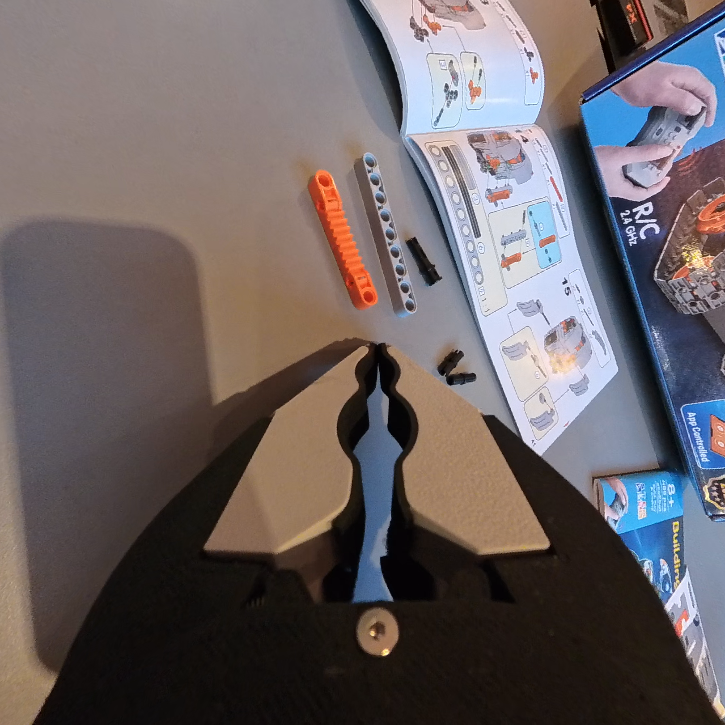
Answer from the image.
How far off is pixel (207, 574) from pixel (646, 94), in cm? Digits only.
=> 32.3
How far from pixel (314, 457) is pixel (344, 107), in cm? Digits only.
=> 16.0
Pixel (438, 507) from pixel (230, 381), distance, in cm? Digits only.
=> 8.5
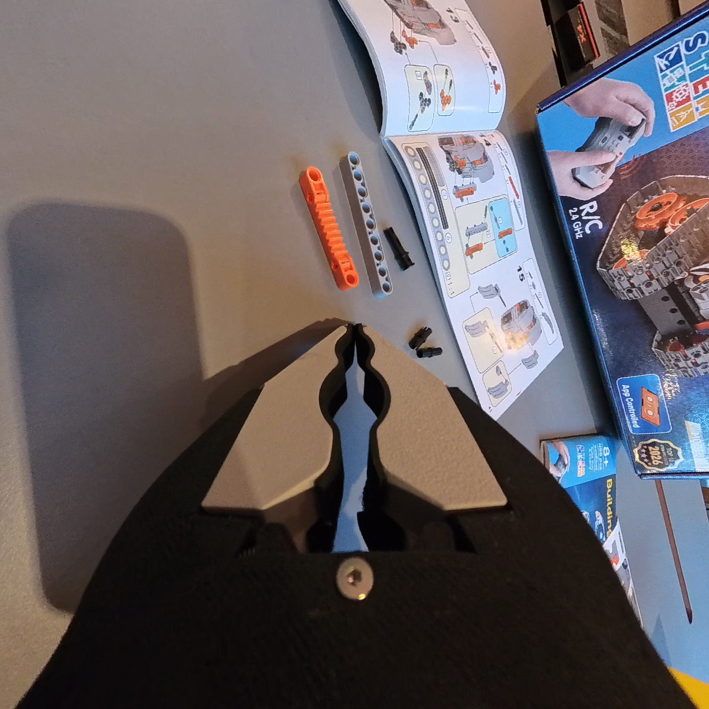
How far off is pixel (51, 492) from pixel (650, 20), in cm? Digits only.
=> 605.7
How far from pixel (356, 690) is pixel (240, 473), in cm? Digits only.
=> 4.4
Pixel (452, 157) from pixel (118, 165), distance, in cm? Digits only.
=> 17.7
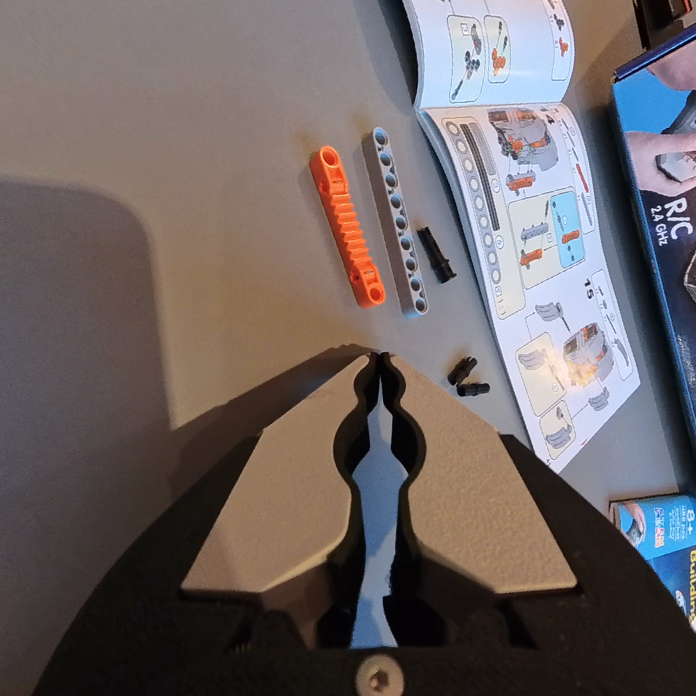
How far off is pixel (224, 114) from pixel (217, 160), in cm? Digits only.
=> 1.6
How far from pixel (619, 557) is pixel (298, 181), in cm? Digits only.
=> 14.3
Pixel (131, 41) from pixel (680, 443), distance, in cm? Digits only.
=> 38.1
